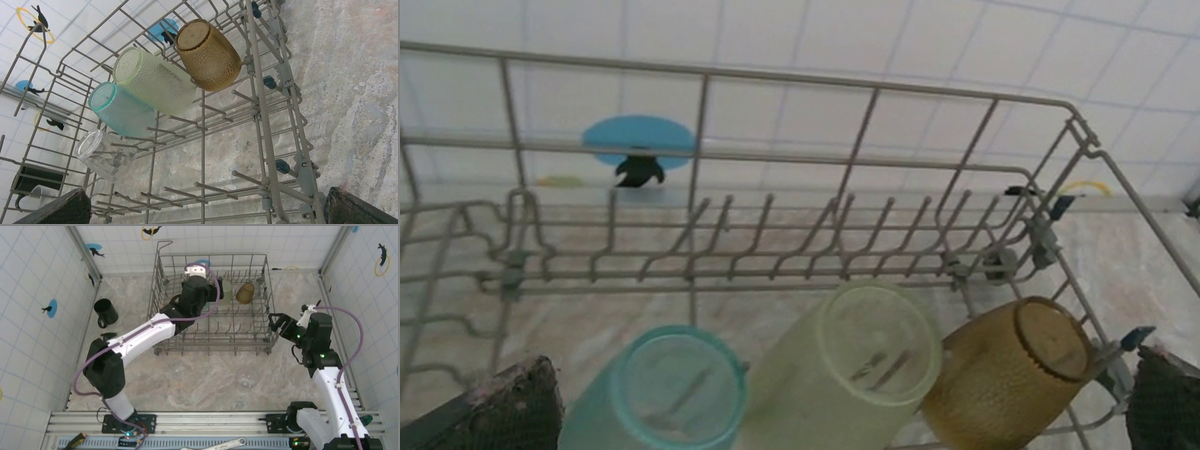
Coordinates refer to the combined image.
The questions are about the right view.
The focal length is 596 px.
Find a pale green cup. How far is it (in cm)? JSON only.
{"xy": [835, 403], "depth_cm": 24.9}
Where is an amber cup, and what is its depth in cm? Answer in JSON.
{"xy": [1014, 378], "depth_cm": 29.6}
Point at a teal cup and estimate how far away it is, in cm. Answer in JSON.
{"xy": [641, 437], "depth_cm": 21.5}
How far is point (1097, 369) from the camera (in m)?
0.368
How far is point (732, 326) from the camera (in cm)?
41.9
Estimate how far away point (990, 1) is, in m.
0.462
